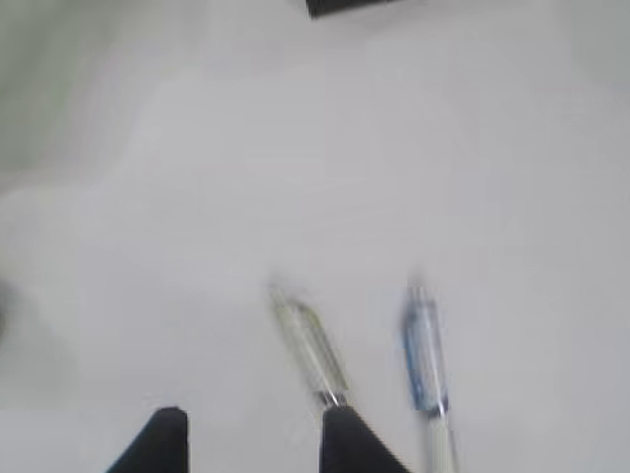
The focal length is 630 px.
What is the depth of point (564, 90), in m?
0.287
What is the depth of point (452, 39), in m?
0.281
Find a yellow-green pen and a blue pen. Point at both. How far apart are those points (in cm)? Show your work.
Yellow-green pen: at (307, 349), depth ≈ 27.3 cm
Blue pen: at (425, 365), depth ≈ 27.9 cm
Offset in the image plane ≈ 5.3 cm
Depth offset = 27.9 − 27.3 = 0.6 cm
Distance = √(offset in the image plane² + depth offset²) = √(5.3² + 0.6²) = 5.3 cm
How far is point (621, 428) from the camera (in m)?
0.300
